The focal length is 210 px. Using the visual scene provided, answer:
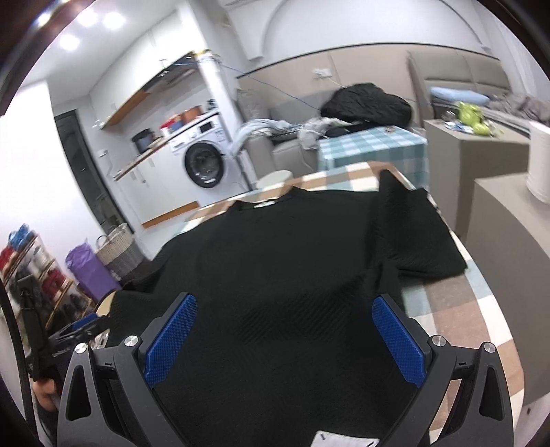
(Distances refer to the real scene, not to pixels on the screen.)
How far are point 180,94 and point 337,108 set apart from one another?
2169mm

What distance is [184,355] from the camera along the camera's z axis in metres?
0.247

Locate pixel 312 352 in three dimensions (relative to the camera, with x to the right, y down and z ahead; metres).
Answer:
(0.034, 0.132, 0.215)

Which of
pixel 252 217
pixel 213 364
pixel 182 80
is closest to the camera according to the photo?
pixel 213 364

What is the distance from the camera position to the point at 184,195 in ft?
7.785

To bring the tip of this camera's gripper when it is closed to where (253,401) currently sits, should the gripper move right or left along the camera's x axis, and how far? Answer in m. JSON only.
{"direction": "left", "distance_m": 0.035}

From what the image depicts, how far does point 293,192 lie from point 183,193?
7.316ft

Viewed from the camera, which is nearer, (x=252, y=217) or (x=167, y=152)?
(x=252, y=217)

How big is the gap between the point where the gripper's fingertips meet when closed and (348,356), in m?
0.135

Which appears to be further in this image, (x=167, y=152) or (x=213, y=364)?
(x=167, y=152)

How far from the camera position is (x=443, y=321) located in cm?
18.1

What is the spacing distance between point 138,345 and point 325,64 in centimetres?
287.7

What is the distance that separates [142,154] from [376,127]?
2638 millimetres

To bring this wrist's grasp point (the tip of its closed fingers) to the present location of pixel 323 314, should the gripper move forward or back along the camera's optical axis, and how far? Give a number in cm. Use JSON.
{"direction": "forward", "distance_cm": 11.1}

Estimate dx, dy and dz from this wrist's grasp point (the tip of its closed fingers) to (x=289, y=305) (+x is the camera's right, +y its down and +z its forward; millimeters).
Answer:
(7, 52, 132)

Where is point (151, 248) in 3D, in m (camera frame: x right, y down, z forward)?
(-1.546, 0.126, 2.113)

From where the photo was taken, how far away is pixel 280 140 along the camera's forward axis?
1.810m

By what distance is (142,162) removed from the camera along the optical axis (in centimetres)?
214.0

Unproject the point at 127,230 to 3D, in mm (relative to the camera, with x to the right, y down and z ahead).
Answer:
(-1245, -54, 1339)

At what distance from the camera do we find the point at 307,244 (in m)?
0.371

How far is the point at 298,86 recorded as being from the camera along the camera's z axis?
2.066 metres

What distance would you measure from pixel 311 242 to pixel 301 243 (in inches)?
0.80

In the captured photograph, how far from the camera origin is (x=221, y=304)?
0.308 metres

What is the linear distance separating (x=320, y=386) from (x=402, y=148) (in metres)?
1.180

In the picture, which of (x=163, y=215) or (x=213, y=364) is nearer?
(x=213, y=364)

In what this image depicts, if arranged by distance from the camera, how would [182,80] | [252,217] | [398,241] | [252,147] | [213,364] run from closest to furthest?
1. [213,364]
2. [398,241]
3. [252,217]
4. [252,147]
5. [182,80]

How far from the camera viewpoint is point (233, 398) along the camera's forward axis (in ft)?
0.614
